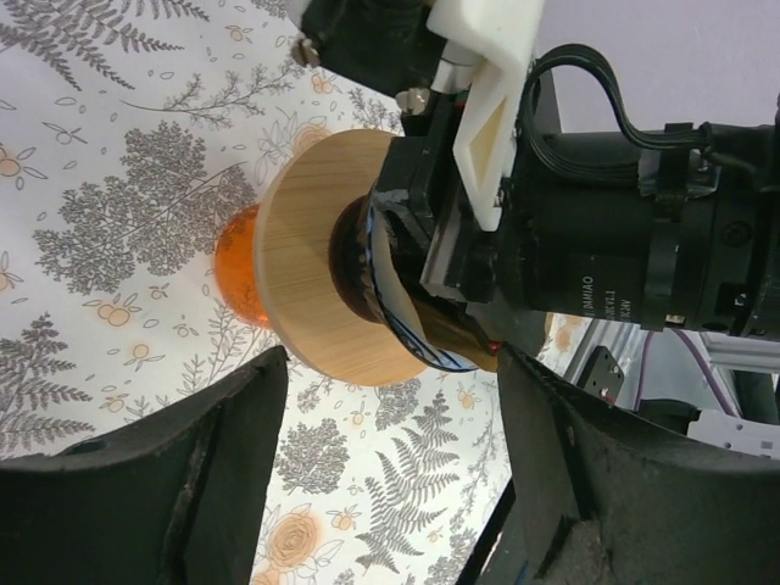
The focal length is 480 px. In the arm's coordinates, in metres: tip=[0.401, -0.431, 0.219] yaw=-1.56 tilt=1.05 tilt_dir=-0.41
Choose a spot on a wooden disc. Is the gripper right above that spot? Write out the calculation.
Wooden disc: pixel (354, 350)
Spot straight below the gripper: (306, 347)
Error right in the picture: about 0.024 m
Error up in the picture: about -0.002 m
Picture right, in the arm's axes = (cos(yaw), sin(yaw)) = (cos(-1.56), sin(-1.56)) = (0.011, -1.000)
Picture up, in the arm's axes = (-sin(yaw), cos(yaw)) = (1.000, 0.011)
Move = error right * picture right + error up * picture up = 0.024 * (0.011, -1.000) + (-0.002) * (1.000, 0.011) = (-0.002, -0.024) m
New position = tip + move = (0.401, -0.431) + (-0.002, -0.024) = (0.399, -0.455) m
Distance to move = sqrt((-0.002)^2 + (-0.024)^2) = 0.024 m
Lined up (within 0.02 m)? 0.024 >= 0.02, so no
